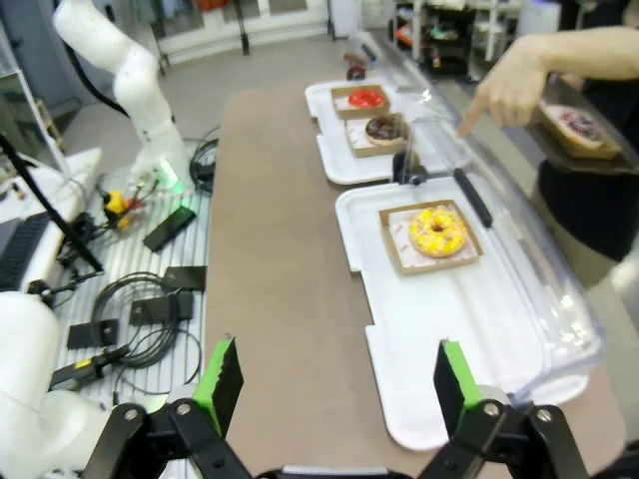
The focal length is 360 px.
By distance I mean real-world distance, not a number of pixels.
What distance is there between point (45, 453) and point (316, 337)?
0.40m

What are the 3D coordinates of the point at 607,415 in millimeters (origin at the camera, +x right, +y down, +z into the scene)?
(424, 248, 366)

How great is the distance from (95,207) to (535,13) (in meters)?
3.32

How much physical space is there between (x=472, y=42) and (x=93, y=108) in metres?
4.05

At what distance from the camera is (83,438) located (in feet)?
1.11

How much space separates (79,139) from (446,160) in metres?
3.67

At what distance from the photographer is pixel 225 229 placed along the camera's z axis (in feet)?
2.20

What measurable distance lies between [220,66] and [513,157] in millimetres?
2997

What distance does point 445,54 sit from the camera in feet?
8.96

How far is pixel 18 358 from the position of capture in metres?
0.27

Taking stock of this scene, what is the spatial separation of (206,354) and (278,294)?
14.7cm

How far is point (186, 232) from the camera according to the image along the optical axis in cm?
88.8

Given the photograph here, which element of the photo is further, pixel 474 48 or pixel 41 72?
pixel 41 72

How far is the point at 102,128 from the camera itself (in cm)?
295.9

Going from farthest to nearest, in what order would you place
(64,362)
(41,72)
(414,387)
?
(41,72)
(64,362)
(414,387)

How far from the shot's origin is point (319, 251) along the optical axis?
614 millimetres

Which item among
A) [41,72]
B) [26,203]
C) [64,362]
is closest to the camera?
[64,362]

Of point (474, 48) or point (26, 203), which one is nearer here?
point (26, 203)

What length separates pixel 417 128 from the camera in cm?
59.3

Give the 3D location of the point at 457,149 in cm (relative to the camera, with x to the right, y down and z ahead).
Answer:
(19.9, -14.2, 48.3)

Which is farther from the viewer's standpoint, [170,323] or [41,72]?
[41,72]

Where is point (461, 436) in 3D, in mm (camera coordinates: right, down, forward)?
(36, 48, 78)

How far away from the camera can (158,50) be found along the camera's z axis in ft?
11.40
